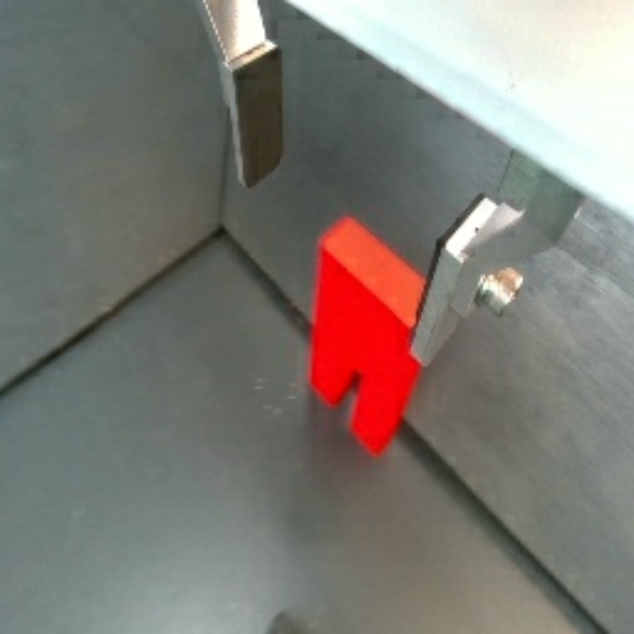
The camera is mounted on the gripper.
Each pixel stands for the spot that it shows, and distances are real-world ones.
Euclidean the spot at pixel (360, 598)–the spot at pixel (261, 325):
16 centimeters
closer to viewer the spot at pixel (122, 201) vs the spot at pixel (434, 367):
the spot at pixel (434, 367)
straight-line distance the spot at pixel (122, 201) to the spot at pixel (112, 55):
8 centimeters
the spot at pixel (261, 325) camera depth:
30 centimeters
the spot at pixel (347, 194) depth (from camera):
28 centimeters
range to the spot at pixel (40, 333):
27 centimeters
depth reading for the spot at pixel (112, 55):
28 centimeters
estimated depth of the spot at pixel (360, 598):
22 centimeters
